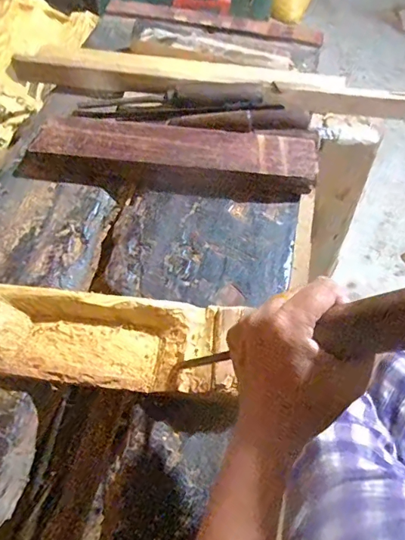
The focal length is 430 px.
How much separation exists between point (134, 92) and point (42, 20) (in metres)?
1.007

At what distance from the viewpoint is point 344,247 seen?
1.379 meters

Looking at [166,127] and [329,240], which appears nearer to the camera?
[166,127]

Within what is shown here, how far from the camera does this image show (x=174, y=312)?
0.425 m

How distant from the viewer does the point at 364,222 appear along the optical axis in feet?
4.691

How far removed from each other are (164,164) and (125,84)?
0.195m

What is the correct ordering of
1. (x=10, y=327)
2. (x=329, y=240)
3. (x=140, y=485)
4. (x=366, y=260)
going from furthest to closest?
(x=366, y=260) → (x=329, y=240) → (x=10, y=327) → (x=140, y=485)

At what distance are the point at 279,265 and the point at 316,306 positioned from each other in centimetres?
23.8

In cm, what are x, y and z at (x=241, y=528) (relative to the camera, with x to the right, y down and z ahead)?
(2.3, 15.4, 25.4)

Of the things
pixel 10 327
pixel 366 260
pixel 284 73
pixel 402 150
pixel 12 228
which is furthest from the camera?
pixel 402 150

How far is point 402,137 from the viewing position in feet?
5.367

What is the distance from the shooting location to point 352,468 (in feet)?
1.480

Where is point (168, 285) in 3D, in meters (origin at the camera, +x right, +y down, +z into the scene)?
(-0.038, 0.017, 0.480)

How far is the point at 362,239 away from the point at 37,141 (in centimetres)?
112.8

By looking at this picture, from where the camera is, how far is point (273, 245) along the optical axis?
1.671ft

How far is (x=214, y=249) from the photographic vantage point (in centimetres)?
50.7

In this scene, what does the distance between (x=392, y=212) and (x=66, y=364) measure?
4.313ft

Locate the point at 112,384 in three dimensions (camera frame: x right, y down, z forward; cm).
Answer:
(-8.6, 10.9, 40.5)

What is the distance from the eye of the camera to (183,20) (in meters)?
0.753

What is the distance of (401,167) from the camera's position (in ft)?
5.082

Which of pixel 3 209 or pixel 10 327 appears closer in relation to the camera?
pixel 10 327

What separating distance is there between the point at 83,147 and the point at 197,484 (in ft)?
1.341

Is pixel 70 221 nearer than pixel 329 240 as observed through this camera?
Yes
